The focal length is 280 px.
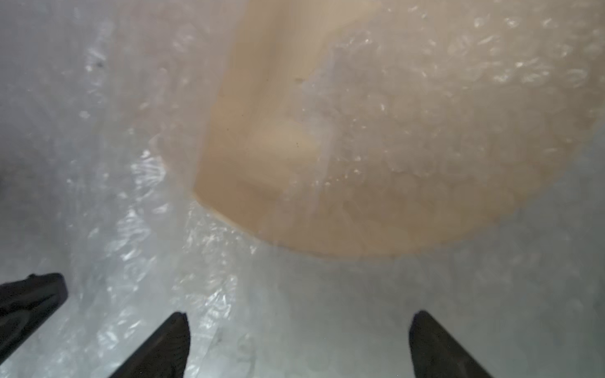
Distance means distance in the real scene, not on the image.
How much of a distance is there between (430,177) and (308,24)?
8.9 centimetres

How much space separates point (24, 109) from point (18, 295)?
0.114 metres

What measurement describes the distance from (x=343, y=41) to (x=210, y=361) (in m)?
0.160

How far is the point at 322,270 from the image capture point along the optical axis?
0.135m

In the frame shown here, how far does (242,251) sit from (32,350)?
128 mm

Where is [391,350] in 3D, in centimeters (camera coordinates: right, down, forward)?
(4.0, 6.8, 13.1)

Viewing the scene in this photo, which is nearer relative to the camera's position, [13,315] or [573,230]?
[13,315]

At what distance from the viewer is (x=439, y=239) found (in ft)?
0.419

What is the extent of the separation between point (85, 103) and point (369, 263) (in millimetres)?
168

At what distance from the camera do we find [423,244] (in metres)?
0.129

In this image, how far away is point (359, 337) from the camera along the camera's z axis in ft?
0.437

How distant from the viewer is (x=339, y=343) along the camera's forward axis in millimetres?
134

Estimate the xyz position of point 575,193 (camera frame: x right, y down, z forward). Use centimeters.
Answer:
(11.6, 0.1, 12.0)

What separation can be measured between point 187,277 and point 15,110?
0.136m

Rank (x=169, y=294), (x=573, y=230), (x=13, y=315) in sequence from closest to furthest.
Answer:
(x=13, y=315) → (x=573, y=230) → (x=169, y=294)

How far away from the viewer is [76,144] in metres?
0.149

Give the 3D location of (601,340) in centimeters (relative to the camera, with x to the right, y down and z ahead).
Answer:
(12.4, 5.8, 12.0)

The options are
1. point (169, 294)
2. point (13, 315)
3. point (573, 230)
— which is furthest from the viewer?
point (169, 294)

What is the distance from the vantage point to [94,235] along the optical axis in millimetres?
150

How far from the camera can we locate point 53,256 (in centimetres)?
15.3

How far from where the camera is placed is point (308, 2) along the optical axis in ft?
0.429

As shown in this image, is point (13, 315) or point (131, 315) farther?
point (131, 315)

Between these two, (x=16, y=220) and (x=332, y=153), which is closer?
(x=332, y=153)
